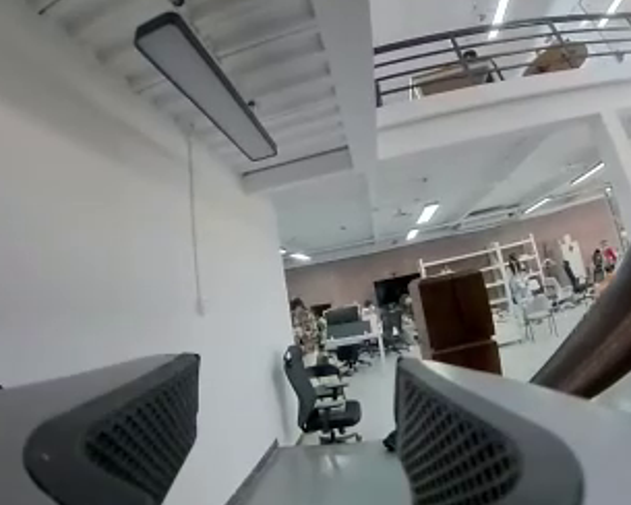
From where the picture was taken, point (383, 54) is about 3.06 m away.
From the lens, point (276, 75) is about 1.72 m away.
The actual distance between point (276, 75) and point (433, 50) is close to 2.30 m.
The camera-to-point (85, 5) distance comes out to 0.91 m.
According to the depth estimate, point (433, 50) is 2.95 m from the camera.
